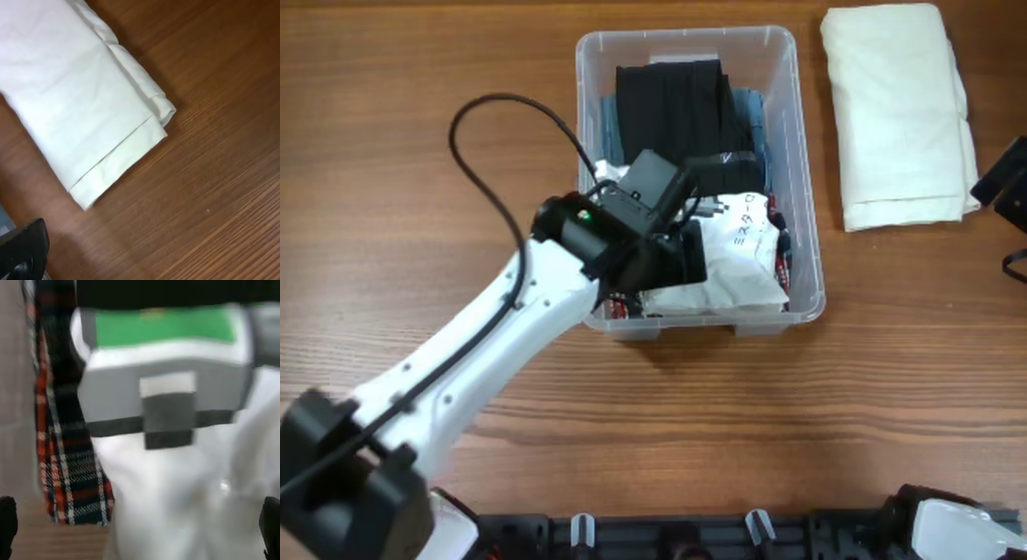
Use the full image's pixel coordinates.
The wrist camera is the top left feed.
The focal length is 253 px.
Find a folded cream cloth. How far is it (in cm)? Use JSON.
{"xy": [65, 92], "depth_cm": 33.8}
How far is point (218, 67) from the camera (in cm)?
36.5
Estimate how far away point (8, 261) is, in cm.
7.0
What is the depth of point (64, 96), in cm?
33.7
